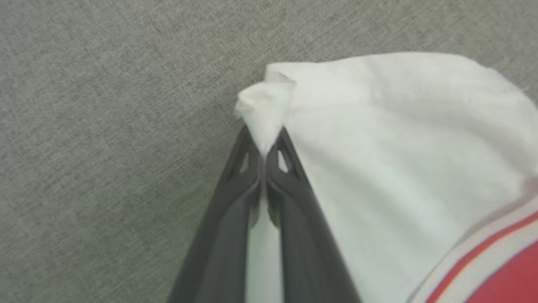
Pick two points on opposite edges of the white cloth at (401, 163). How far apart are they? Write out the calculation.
Actual span ≈ 8.7 cm
Opposite edges: (307, 63), (468, 233)
Span in pixels = √((468 − 307)² + (233 − 63)²) = 234 px
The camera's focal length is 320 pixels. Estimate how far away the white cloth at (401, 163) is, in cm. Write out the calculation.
Depth = focal length × actual span ÷ span in pixels = 320 × 8.7 ÷ 234 = 11.9 cm
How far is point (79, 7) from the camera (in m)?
0.12
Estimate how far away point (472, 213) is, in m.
0.11
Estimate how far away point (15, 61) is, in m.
0.12
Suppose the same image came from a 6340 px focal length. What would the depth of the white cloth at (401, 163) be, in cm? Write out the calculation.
Depth = focal length × actual span ÷ span in pixels = 6340 × 8.7 ÷ 234 = 235.7 cm
